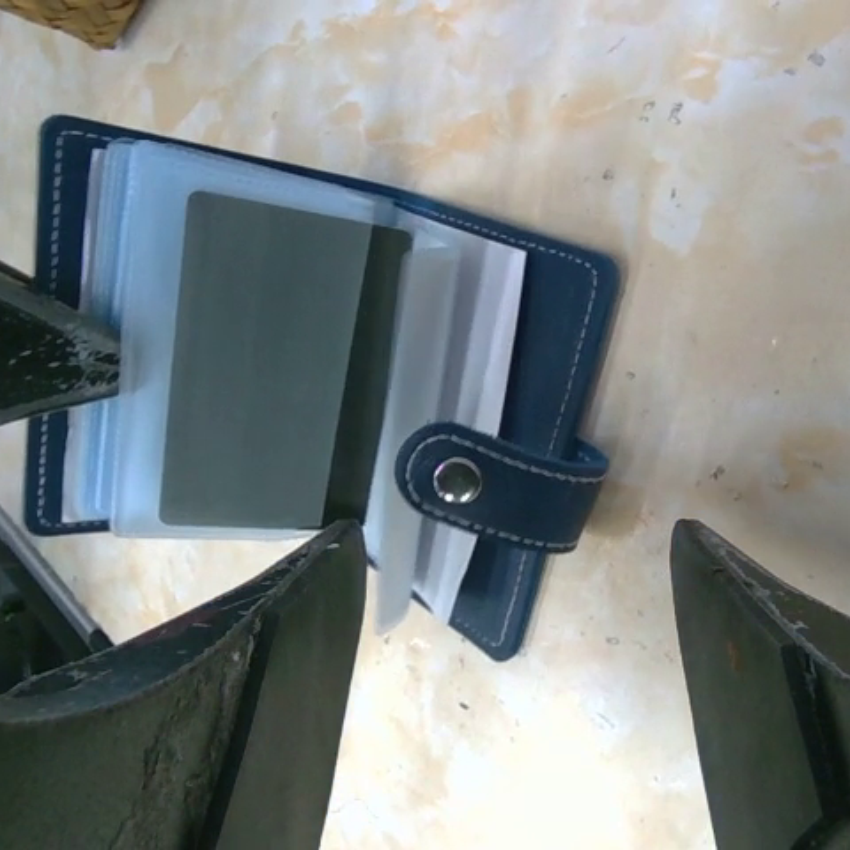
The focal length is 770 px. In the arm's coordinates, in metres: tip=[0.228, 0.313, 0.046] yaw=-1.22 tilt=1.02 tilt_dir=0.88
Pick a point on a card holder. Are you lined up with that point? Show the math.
Card holder: at (540, 470)
Spot straight below the gripper: (564, 526)
Error right in the image ≈ -0.002 m
Error up in the image ≈ 0.011 m
Image right, in the arm's axes = (cos(yaw), sin(yaw)) = (cos(-1.22), sin(-1.22)) = (0.344, -0.939)
Image up, in the arm's axes = (-sin(yaw), cos(yaw)) = (0.939, 0.344)
Move = error right × image right + error up × image up = -0.002 × (0.344, -0.939) + 0.011 × (0.939, 0.344) = (0.010, 0.006) m
New position = tip + move = (0.228, 0.313) + (0.010, 0.006) = (0.238, 0.319) m
Length of the move = √(0.010² + 0.006²) = 0.012 m
Lined up (within 0.02 m)? 0.012 < 0.02, so yes
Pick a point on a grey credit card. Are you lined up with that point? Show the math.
Grey credit card: at (291, 270)
Spot straight below the gripper: (564, 526)
Error right in the image ≈ -0.064 m
Error up in the image ≈ 0.056 m
Image right, in the arm's axes = (cos(yaw), sin(yaw)) = (cos(-1.22), sin(-1.22)) = (0.344, -0.939)
Image up, in the arm's axes = (-sin(yaw), cos(yaw)) = (0.939, 0.344)
Move = error right × image right + error up × image up = -0.064 × (0.344, -0.939) + 0.056 × (0.939, 0.344) = (0.031, 0.079) m
New position = tip + move = (0.228, 0.313) + (0.031, 0.079) = (0.259, 0.392) m
Length of the move = √(0.031² + 0.079²) = 0.085 m
Lined up (within 0.02 m)? 0.085 ≥ 0.02, so no
